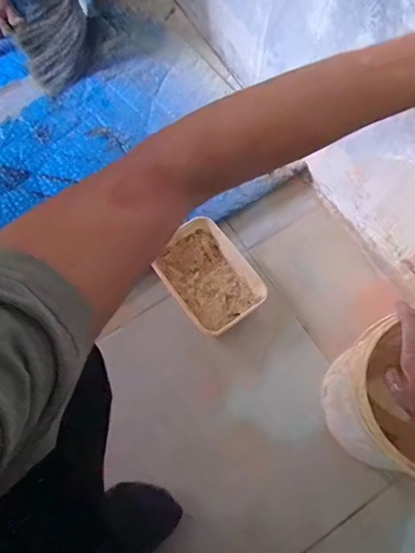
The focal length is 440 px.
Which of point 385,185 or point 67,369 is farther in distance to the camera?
point 385,185

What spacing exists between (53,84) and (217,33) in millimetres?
321

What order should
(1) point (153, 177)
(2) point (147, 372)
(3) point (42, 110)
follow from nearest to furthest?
(1) point (153, 177) → (2) point (147, 372) → (3) point (42, 110)

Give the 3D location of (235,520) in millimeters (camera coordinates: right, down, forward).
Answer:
(37, 330, 589)

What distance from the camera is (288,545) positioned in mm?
577

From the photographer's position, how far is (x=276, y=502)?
1.975 ft

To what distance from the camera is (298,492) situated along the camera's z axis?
608mm

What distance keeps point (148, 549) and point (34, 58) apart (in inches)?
33.57

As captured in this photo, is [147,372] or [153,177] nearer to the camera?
[153,177]

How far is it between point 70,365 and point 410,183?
50.3 cm

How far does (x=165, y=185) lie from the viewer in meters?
0.269

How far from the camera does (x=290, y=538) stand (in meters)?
0.581

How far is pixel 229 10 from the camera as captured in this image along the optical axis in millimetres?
746

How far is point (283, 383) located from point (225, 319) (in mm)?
129

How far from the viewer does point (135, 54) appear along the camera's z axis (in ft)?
2.721

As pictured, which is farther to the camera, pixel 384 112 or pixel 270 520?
pixel 270 520

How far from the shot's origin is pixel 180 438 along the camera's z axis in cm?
61.9

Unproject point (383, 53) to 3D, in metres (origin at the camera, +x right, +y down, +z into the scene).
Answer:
(0.115, -0.147, 0.287)

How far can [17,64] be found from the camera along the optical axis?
82.3cm

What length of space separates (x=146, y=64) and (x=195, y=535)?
30.94 inches

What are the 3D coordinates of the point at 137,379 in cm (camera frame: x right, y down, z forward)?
(-10.3, 15.2, 64.2)

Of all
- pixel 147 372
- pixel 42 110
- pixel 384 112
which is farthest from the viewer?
pixel 42 110

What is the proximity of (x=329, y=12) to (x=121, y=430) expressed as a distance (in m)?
0.603
